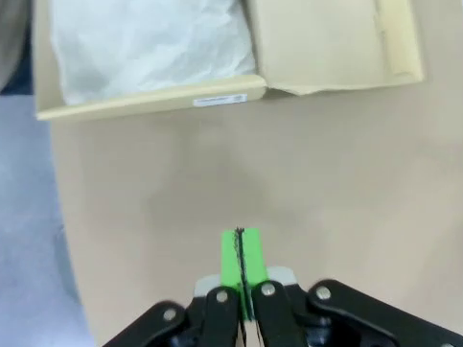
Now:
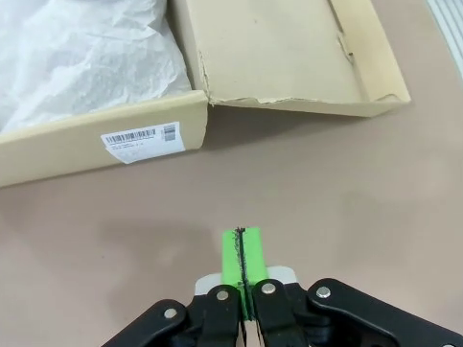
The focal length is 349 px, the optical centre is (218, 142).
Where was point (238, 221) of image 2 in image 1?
[278, 154]
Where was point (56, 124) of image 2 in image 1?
[165, 94]
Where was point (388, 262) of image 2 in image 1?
[385, 200]
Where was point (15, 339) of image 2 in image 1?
[104, 232]
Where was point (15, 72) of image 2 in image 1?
[121, 40]
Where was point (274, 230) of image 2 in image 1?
[303, 163]
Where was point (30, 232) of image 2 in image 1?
[123, 152]
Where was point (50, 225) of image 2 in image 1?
[139, 147]
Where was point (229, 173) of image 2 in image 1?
[276, 118]
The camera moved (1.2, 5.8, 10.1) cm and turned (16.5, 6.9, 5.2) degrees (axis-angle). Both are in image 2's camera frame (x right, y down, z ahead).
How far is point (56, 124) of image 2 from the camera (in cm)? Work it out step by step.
In image 1: (165, 94)
Lens distortion: too large to triangulate
Depth ≈ 17.9 cm
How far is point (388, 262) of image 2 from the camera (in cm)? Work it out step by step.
In image 1: (385, 200)
Lens distortion: too large to triangulate
Depth ≈ 29.8 cm
